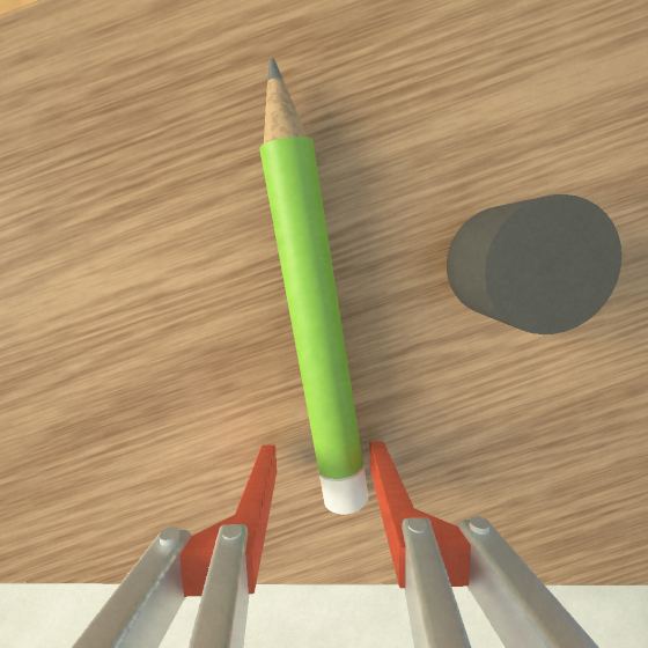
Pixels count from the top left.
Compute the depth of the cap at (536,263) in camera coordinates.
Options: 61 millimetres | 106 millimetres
106 millimetres
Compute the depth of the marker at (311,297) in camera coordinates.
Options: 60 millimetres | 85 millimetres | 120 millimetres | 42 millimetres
120 millimetres
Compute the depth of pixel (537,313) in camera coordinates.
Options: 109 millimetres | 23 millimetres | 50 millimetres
109 millimetres
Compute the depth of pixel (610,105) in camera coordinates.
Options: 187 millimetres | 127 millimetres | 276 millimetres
127 millimetres
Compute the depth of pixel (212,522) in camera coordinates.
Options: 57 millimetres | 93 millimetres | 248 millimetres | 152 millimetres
152 millimetres
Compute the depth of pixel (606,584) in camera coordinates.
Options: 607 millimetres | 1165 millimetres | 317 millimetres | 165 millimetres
165 millimetres
